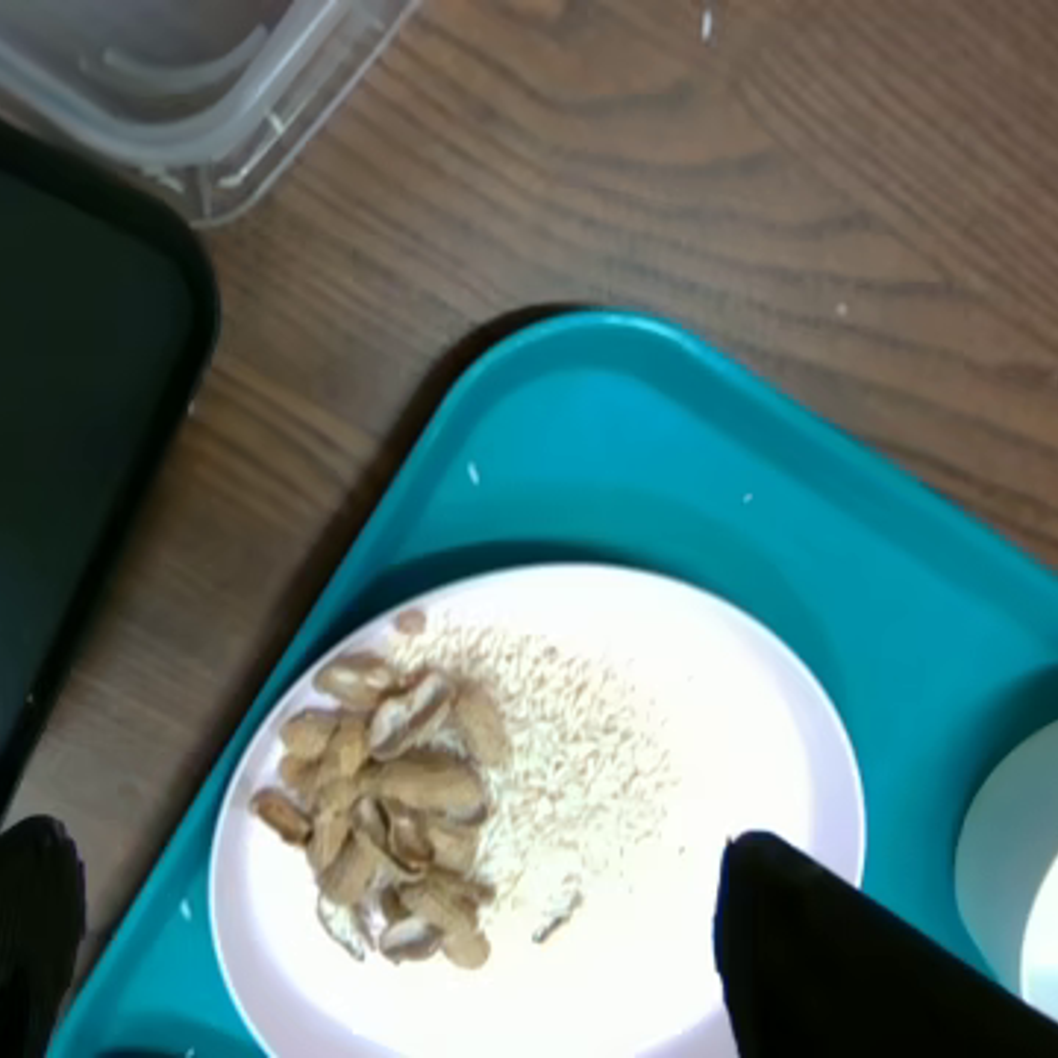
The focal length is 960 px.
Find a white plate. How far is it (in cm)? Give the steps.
Pixel: (624, 997)
Edge pixels: (221, 811), (862, 811)
Size in pixels = 862 - 221 = 641 px
True size ≈ 18.0 cm
Distance from the camera = focal length · true size / size in pixels = 960 · 18.0 / 641 = 27.0 cm
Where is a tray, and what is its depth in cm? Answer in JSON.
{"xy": [612, 451], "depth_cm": 26.1}
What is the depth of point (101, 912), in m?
0.281
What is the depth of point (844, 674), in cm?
28.4
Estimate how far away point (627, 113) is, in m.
0.244
